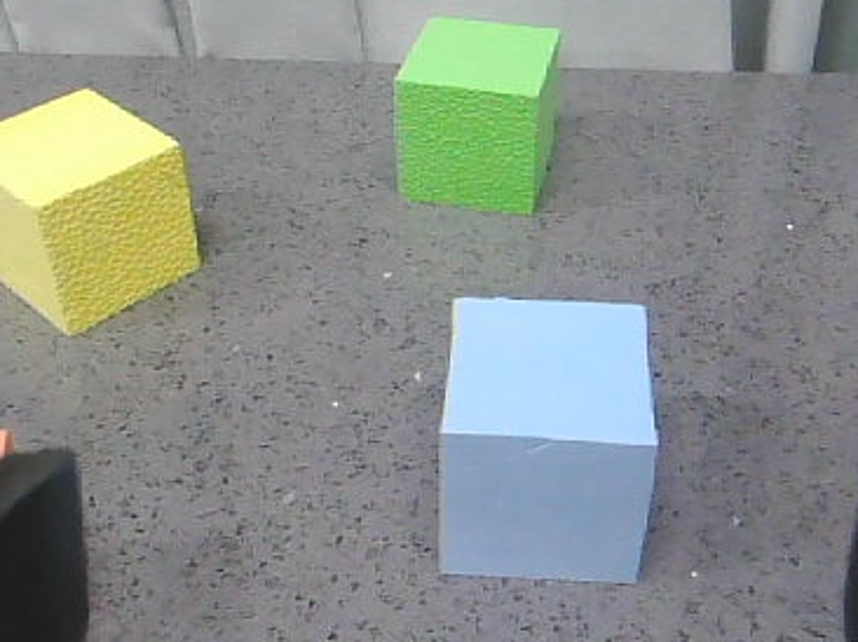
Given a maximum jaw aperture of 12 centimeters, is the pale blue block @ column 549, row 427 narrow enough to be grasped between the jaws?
Yes.
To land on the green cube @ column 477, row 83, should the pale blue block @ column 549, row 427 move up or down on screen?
up
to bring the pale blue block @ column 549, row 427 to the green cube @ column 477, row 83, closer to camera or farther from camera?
farther
